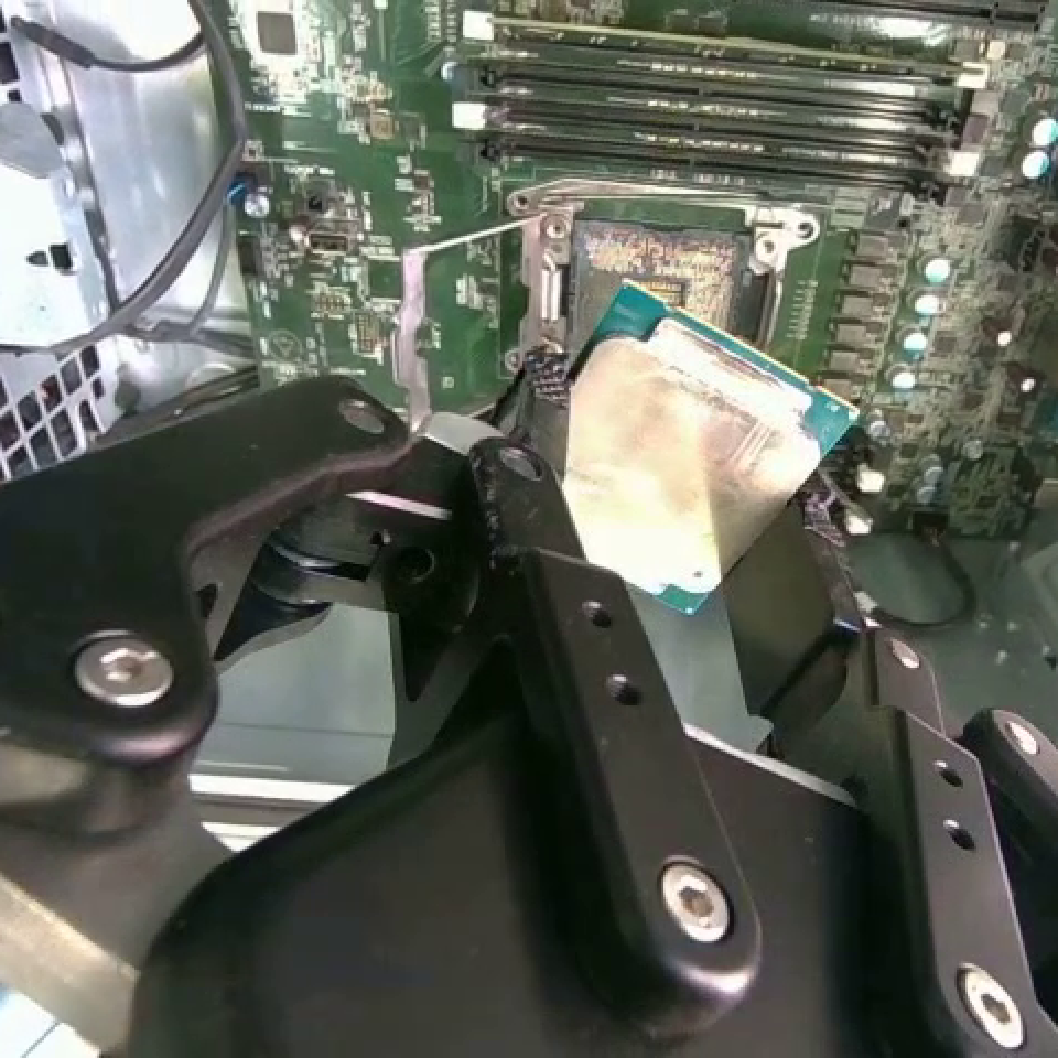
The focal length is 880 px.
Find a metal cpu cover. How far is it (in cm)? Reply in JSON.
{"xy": [695, 435], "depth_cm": 13.7}
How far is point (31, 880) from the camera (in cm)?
5.8
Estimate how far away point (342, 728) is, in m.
0.248
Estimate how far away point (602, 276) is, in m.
0.294
